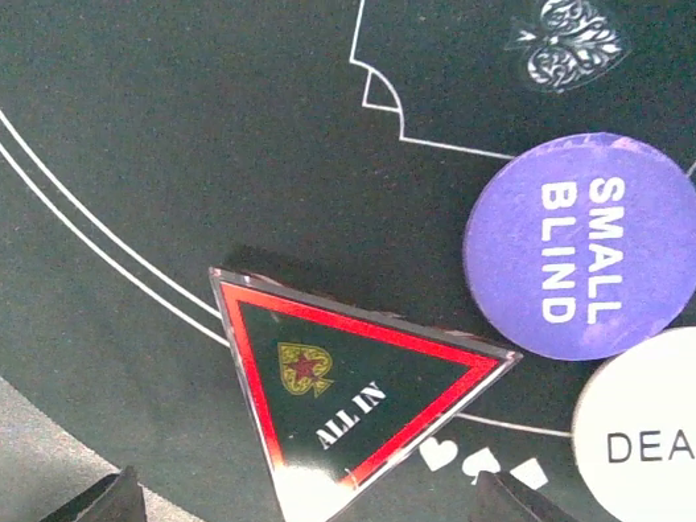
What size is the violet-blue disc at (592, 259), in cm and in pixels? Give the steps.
Physical size ~ 4.6 cm
Edge pixels: (536, 147), (635, 344)
Apparent size = sqrt((635 - 536)**2 + (344 - 147)**2) = 220 px
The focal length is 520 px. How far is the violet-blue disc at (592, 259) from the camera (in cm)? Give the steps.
Distance from the camera = focal length * physical size / apparent size = 520 * 4.6 / 220 = 10.9 cm
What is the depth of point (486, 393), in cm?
11.7
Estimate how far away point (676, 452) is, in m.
0.11
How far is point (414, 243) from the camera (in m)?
0.12
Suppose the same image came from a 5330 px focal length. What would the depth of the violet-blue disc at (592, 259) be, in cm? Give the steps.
Distance from the camera = focal length * physical size / apparent size = 5330 * 4.6 / 220 = 111.4 cm
